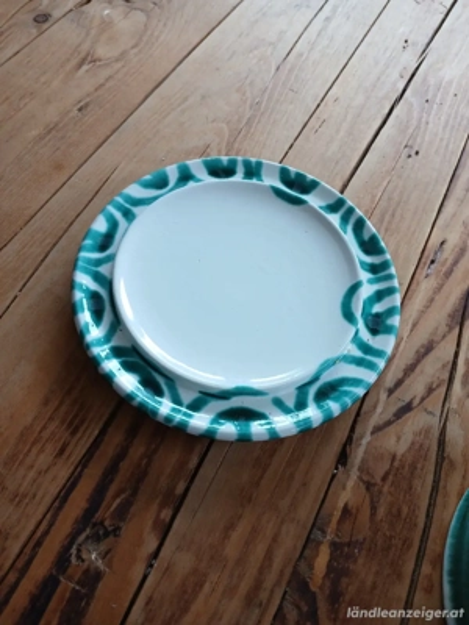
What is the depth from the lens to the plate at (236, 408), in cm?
41.8
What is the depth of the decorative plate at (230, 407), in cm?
41.8
